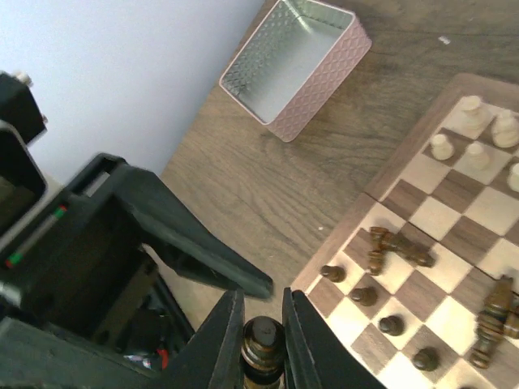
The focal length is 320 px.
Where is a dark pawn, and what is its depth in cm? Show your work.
Location: (426, 361)
Endpoints: (426, 348), (426, 370)
Size in the image = 370 − 348 = 22 px
Actual size ≈ 1.6 cm
Depth = focal length × actual size / size in the image = 320 × 1.6 / 22 = 23.3 cm
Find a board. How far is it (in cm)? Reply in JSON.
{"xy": [456, 210], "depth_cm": 25.8}
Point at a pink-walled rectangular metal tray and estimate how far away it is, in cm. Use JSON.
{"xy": [306, 44], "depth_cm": 49.1}
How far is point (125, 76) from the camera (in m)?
0.586
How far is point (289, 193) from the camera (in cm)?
41.2
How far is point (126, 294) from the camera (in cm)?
16.1
